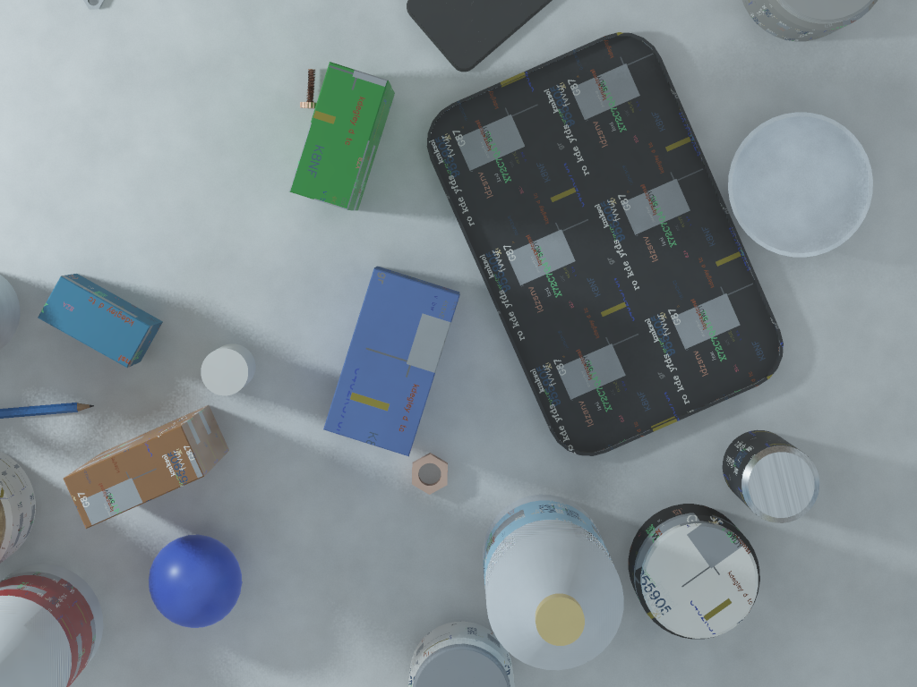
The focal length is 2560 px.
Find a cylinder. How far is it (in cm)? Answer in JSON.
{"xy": [227, 369], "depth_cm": 179.4}
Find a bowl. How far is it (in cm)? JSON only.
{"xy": [800, 184], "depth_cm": 184.9}
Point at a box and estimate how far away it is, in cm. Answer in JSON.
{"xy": [100, 319], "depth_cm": 178.1}
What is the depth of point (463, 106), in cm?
184.7
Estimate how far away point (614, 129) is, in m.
1.85
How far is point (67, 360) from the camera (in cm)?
185.9
